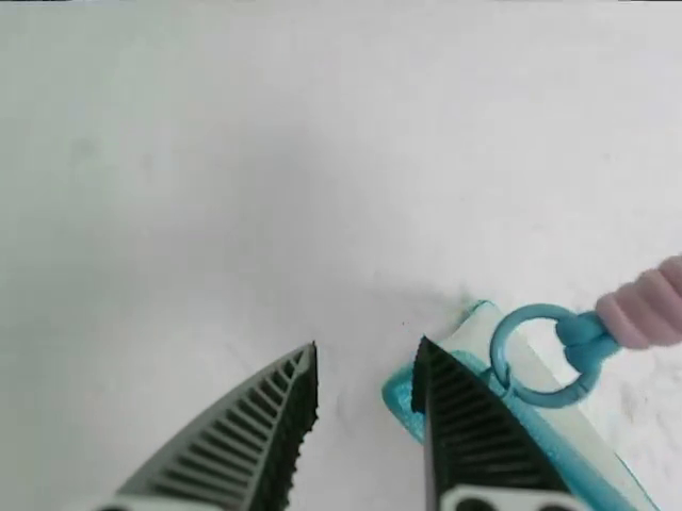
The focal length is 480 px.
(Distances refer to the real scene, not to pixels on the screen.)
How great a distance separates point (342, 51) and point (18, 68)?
0.26 meters

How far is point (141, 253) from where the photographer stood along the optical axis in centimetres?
34.1

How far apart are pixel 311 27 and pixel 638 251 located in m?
0.28

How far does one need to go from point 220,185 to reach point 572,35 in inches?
10.84

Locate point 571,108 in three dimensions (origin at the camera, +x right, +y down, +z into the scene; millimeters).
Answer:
(160, -104, 335)

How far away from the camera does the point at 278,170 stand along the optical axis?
1.132 ft

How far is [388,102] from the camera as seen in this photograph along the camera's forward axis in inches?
13.73

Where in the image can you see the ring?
[539,357]

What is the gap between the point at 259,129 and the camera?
353mm

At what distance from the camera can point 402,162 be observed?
0.34 m

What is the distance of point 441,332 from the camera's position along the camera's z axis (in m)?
0.31

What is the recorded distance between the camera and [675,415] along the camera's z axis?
28.9 cm

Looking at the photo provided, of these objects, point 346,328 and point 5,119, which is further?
point 5,119

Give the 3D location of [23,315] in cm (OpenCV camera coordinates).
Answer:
(-22.3, 4.1, 34.0)

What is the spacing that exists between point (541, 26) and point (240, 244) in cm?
26.8

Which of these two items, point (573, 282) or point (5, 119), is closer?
point (573, 282)

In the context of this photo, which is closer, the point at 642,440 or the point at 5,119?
the point at 642,440

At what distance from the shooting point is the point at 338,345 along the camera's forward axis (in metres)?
0.32
